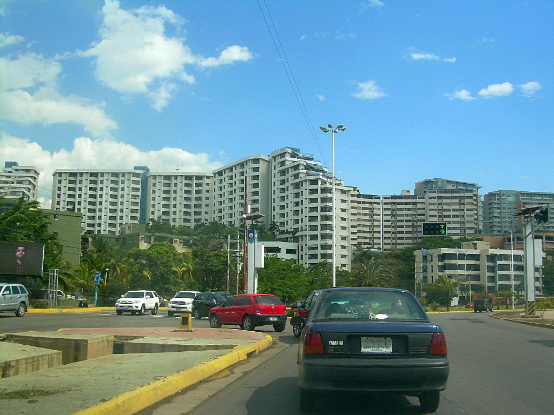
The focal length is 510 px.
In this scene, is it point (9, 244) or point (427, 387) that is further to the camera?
point (9, 244)

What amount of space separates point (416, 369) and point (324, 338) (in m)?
1.14

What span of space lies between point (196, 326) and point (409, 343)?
64.6 ft

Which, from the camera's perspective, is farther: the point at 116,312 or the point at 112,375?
the point at 116,312

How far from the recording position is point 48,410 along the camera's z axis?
240 inches

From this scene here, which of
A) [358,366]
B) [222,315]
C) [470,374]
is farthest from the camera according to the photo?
[222,315]

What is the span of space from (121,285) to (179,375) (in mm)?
61762

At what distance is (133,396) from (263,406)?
5.86 feet

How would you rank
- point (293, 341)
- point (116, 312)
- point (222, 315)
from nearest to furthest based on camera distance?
1. point (293, 341)
2. point (222, 315)
3. point (116, 312)

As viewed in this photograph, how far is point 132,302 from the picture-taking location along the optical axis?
35406 millimetres

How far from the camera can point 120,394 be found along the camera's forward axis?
22.2 ft

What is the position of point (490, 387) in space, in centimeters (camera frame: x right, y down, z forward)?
(368, 310, 871)

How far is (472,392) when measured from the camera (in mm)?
8242

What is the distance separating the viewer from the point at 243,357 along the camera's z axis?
1248cm

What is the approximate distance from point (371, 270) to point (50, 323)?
54409 mm

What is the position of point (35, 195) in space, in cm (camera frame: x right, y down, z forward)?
(-3213, -155, 6731)

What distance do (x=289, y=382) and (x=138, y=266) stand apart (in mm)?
60541

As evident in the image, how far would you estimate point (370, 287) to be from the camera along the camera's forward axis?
7383mm

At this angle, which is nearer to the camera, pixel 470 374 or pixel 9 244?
pixel 470 374

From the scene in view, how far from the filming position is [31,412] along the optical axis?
6.07 metres

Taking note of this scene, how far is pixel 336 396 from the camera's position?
7.81m

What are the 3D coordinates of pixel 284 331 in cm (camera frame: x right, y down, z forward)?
(37, 581, 2369)

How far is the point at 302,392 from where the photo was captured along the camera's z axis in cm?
645
